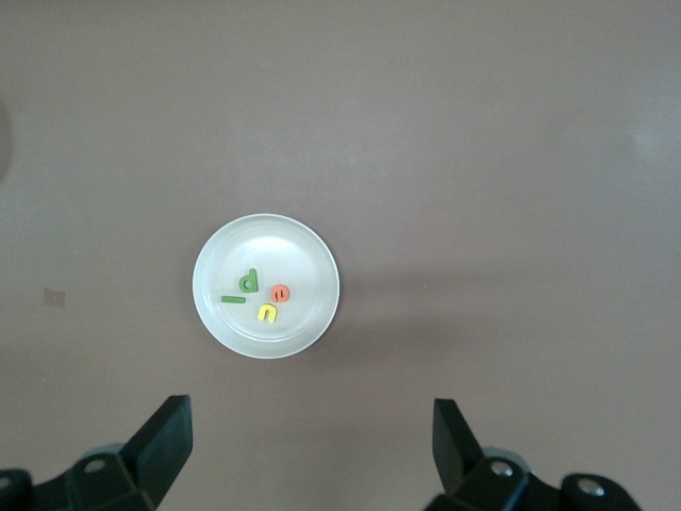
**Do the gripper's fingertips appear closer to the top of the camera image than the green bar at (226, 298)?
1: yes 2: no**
2

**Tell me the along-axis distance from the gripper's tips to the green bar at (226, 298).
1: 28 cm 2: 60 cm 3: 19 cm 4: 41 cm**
4

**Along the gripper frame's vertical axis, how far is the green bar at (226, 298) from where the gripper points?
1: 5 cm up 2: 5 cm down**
2

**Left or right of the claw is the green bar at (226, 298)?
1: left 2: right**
1

